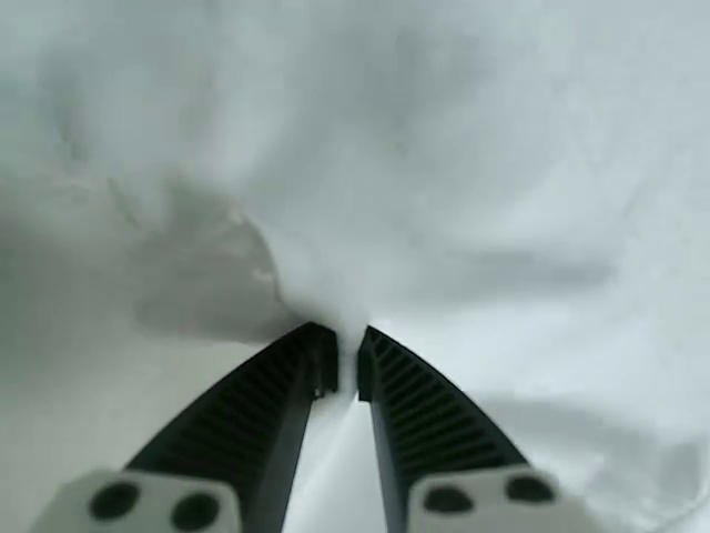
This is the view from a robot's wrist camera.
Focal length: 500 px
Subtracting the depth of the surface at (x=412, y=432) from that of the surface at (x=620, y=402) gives 0.063 m.
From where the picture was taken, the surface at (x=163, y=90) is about 0.128 m away.
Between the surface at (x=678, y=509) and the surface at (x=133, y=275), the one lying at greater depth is the surface at (x=678, y=509).
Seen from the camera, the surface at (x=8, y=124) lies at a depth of 0.127 m.
